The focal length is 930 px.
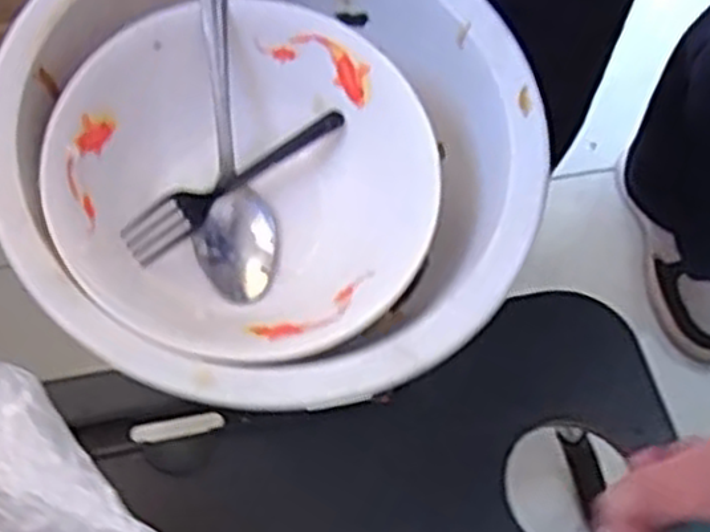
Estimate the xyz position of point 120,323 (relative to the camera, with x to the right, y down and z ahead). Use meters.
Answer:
(-0.089, 0.022, 0.347)

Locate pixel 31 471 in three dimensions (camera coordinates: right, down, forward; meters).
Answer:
(-0.126, 0.080, 0.357)

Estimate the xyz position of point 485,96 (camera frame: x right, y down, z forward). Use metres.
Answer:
(0.056, -0.074, 0.408)

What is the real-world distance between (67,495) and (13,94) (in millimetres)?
163

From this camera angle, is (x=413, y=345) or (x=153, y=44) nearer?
(x=413, y=345)

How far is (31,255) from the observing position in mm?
345

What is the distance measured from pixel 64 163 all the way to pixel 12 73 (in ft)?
0.149

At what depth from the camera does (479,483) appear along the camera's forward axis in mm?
560

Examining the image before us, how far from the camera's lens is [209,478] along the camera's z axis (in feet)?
1.821

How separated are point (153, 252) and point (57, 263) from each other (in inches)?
1.93

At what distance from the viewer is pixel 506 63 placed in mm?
401

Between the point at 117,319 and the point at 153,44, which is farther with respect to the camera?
the point at 153,44

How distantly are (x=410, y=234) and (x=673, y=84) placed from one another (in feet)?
1.612

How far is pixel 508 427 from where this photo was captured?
57.8 centimetres

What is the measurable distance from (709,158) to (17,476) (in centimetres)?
65.8

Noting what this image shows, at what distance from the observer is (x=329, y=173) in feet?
1.362

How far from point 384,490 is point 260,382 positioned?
239mm

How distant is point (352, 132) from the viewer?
0.410m

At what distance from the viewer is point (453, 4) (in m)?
0.408

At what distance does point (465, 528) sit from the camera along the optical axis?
1.802 feet
